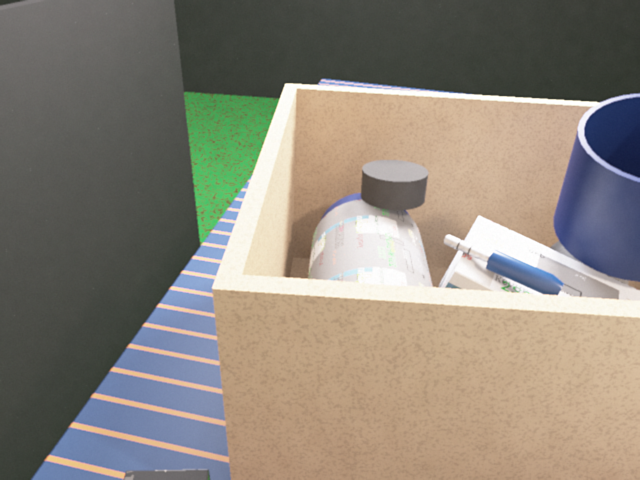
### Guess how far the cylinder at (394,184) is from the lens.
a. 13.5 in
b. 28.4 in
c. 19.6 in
a

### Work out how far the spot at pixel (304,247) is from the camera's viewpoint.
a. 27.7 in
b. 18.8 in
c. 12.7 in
b

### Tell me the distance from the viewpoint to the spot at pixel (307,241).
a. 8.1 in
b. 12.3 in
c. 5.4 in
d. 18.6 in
d

